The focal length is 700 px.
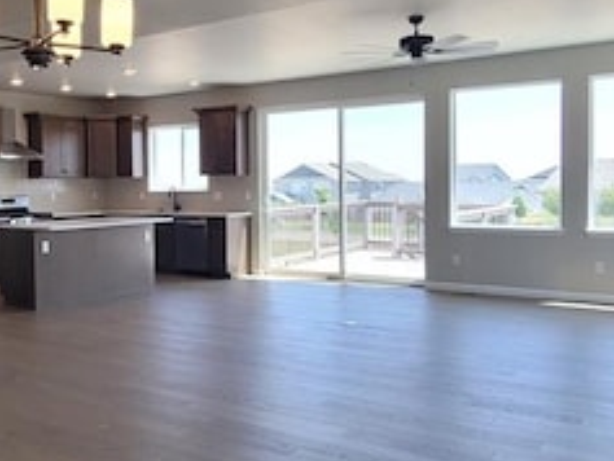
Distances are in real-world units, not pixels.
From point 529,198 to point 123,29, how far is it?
615cm

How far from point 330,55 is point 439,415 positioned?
4568 mm

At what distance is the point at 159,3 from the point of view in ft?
12.5

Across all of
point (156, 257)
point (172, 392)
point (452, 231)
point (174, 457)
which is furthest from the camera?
point (156, 257)

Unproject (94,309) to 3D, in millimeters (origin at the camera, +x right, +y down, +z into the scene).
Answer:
(-2226, 817, 7014)

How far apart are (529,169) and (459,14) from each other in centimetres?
270

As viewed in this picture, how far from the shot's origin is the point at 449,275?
8.43m

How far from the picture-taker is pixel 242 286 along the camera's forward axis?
8.70 meters

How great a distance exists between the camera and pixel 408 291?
8252mm

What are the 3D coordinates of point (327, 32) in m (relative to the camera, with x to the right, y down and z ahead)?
(0.15, -1.78, 6.30)

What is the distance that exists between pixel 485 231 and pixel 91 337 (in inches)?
180

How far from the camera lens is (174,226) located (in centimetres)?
976

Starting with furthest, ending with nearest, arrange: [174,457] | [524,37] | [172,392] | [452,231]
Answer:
[452,231]
[524,37]
[172,392]
[174,457]

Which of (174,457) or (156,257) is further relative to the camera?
(156,257)

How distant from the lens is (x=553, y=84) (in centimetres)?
772

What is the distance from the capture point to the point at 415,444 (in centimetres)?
353

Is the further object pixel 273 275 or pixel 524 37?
pixel 273 275

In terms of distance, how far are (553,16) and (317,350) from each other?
11.0ft

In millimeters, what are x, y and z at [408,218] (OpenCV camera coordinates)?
(1167, -154, 8858)

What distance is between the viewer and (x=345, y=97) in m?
8.86

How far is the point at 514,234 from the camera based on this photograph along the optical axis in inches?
316

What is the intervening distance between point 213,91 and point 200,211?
5.68ft

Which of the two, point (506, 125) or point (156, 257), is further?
point (156, 257)
